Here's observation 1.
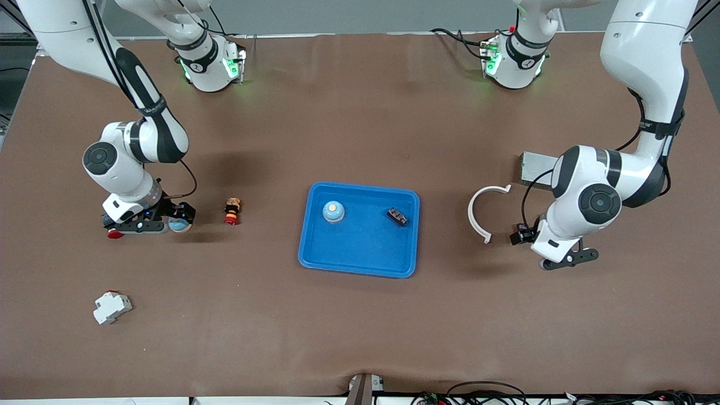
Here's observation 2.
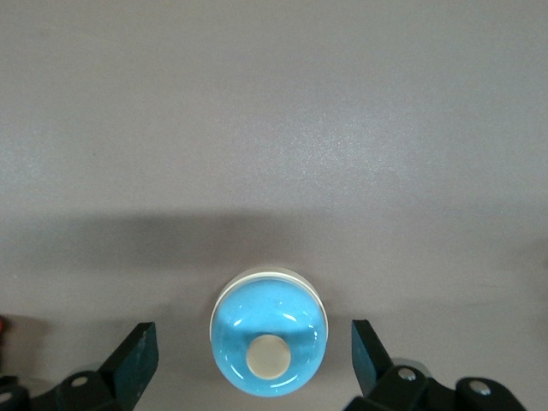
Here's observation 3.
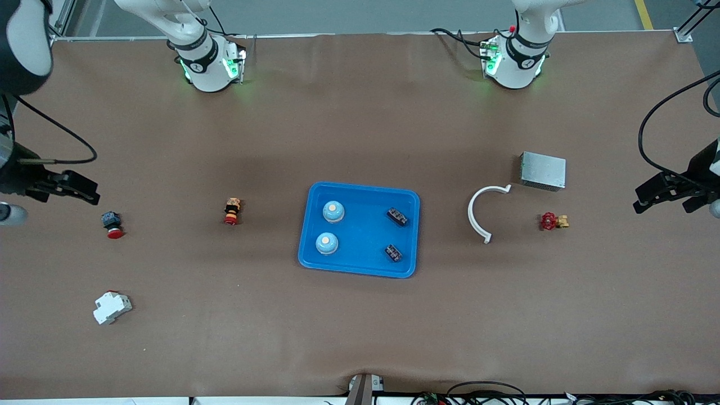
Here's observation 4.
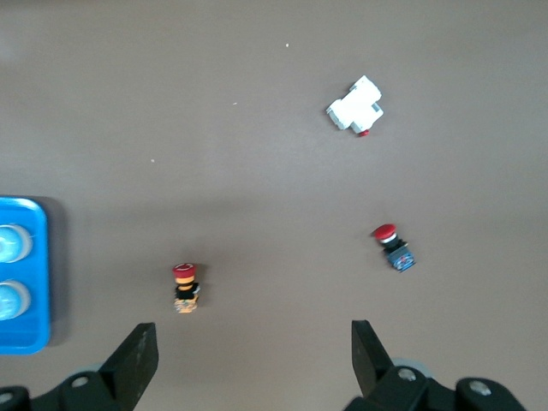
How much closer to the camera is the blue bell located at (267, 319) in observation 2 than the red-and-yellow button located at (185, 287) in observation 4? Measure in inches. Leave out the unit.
15.9
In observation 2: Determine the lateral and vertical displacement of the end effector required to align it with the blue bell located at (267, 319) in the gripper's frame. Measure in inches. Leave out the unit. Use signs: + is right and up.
[0.3, 0.5]
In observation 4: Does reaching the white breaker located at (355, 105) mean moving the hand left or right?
right
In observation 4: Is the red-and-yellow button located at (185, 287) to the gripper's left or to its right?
left
